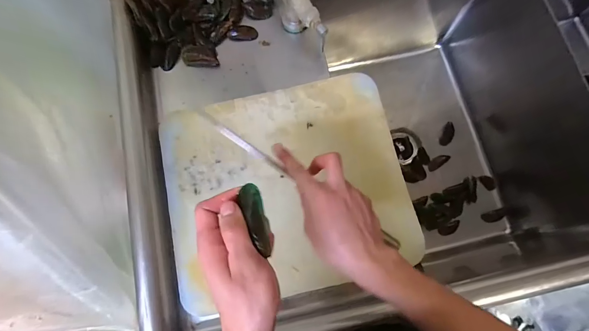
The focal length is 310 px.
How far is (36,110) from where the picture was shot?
1.370 ft

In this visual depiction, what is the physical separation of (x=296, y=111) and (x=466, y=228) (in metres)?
0.603

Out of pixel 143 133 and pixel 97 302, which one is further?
pixel 143 133

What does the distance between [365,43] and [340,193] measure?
746mm

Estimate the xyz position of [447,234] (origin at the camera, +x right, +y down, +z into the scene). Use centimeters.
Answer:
(41.5, 18.7, 84.9)

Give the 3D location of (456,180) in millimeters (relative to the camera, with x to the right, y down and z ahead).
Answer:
(461, 41, 890)

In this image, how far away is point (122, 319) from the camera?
17.39 inches

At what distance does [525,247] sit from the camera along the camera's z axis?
802 millimetres

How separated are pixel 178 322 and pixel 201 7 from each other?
22.00 inches

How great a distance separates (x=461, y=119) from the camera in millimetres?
917

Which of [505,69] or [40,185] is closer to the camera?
[40,185]

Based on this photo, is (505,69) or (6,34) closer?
(6,34)

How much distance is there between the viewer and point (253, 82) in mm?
606

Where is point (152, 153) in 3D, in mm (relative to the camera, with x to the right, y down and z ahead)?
(-239, -21, 528)

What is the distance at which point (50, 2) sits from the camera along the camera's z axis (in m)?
0.466

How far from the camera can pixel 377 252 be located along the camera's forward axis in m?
0.346

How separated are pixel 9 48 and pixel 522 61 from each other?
3.176ft

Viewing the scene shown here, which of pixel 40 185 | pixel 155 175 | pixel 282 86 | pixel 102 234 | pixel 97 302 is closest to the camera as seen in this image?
pixel 40 185

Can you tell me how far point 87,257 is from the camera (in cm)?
40.0

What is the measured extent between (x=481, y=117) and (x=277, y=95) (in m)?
0.690

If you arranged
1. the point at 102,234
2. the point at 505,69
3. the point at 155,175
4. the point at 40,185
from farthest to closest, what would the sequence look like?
the point at 505,69, the point at 155,175, the point at 102,234, the point at 40,185

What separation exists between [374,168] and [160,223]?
1.195 feet

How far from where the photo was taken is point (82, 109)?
0.504 metres
